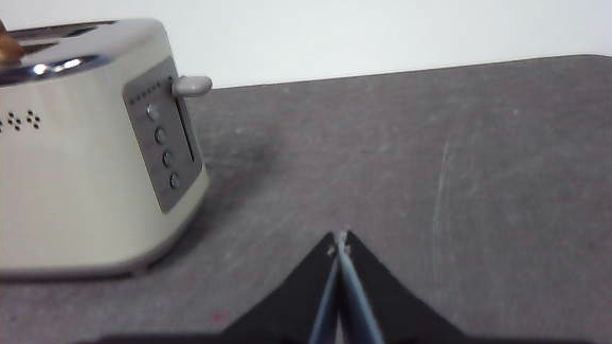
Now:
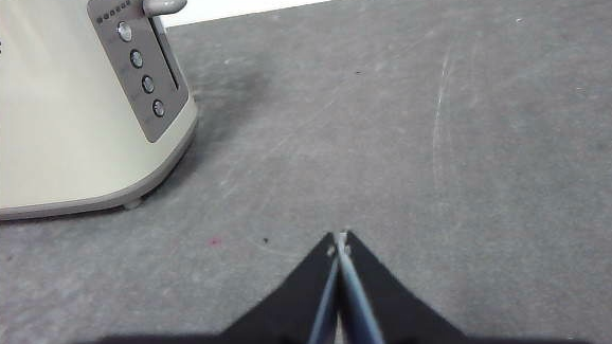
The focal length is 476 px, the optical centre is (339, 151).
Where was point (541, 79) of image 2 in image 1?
[536, 174]
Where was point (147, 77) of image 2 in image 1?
[168, 152]
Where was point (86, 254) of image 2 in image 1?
[90, 321]
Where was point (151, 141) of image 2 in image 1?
[165, 212]
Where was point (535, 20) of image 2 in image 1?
[531, 114]
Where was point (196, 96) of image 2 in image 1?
[207, 164]
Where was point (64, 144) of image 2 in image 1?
[83, 212]
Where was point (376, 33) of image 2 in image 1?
[381, 114]
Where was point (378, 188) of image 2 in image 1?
hidden
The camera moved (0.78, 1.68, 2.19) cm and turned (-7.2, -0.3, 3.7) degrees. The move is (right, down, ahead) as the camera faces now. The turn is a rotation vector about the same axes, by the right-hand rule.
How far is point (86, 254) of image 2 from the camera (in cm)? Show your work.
In image 1: (90, 321)
Lens distortion: small
Without the rotation = (90, 321) rotated by (7.2, 0.3, -3.7) degrees = (112, 271)
Shift in x = 112 - 86 = 26 px
Pixels from centre = 112 - 339 = -227 px
Depth = (focal length · move right - pixels from centre · move ahead) / shift = (476 · 0.78 - (-227) · 2.19) / 26 = (371.28 - (-497.13)) / 26 = 868.41 / 26 = 33.4 cm
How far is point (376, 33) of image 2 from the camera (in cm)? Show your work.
In image 1: (381, 114)
Lens distortion: small
Without the rotation = (381, 114) rotated by (7.2, 0.3, -3.7) degrees = (380, 50)
Shift in y = 50 - 33 = 17 px
Pixels from centre = 50 - 151 = -101 px
Depth = (focal length · move down - pixels from centre · move ahead) / shift = (476 · 1.68 - (-101) · 2.19) / 17 = (799.68 - (-221.19)) / 17 = 1020.87 / 17 = 60.1 cm
